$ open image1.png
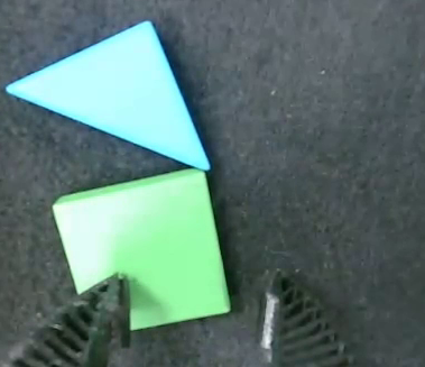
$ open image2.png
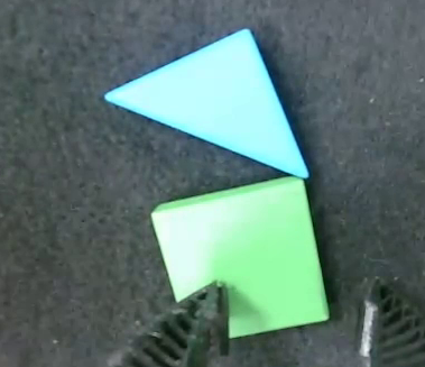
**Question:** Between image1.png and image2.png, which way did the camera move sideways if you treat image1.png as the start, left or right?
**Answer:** left

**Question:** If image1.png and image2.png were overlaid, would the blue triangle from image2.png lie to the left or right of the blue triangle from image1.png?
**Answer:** right

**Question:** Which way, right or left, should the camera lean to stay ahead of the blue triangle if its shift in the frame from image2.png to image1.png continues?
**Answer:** left

